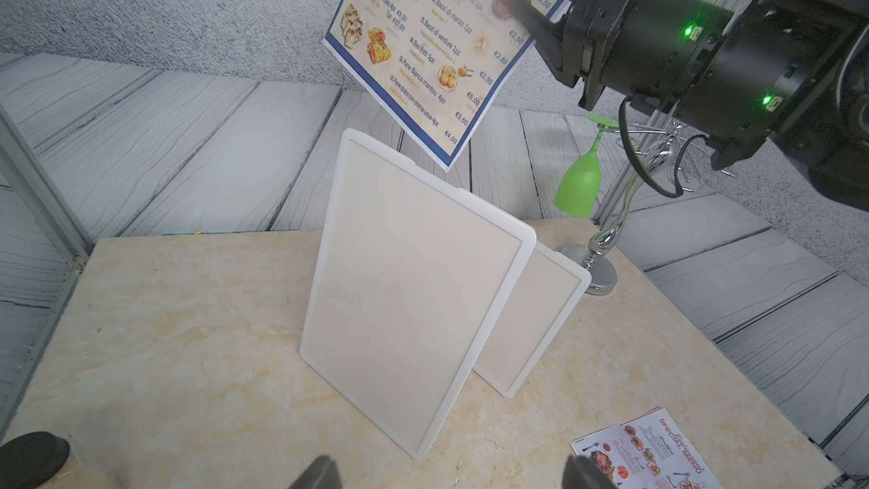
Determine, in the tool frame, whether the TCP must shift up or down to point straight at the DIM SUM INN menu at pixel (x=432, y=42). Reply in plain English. It's up.
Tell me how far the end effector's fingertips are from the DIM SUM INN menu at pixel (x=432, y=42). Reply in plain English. I'd put it at 11.1 inches.
